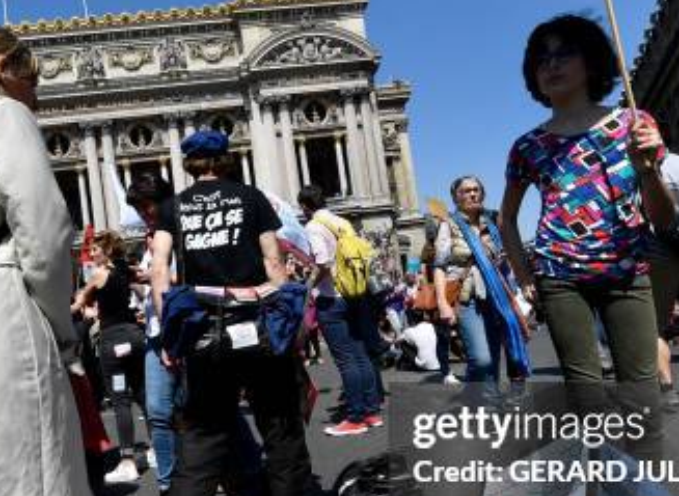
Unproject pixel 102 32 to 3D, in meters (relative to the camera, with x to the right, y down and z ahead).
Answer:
(-13.56, -12.31, 43.48)

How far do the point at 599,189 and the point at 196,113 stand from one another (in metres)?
42.6

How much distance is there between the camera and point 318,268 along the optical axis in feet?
17.9

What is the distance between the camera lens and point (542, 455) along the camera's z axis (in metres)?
2.13

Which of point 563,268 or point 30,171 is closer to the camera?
point 30,171

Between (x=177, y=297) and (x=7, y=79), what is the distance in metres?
1.28

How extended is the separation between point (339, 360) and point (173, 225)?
9.84 feet

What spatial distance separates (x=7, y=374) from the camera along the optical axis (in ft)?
6.00

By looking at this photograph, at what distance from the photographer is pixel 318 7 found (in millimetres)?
43602

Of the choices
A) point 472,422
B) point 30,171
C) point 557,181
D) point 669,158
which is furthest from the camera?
point 669,158

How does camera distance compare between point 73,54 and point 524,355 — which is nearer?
point 524,355

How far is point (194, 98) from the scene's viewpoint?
43.5m

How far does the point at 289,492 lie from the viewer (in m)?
3.43

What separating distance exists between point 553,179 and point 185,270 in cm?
164

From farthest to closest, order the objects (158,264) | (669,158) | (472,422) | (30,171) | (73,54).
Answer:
(73,54)
(669,158)
(158,264)
(472,422)
(30,171)

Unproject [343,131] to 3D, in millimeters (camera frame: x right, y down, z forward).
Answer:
(149, -6439, 43311)

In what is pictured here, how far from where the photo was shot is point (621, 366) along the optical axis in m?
2.80

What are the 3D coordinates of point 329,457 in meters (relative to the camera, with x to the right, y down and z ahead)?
(-0.08, 1.51, 5.44)

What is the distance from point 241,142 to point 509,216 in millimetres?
41307

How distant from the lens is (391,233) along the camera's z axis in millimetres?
41713

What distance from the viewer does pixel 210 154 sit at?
3.56 m

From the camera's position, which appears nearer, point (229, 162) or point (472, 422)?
point (472, 422)

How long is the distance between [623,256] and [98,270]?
11.8ft
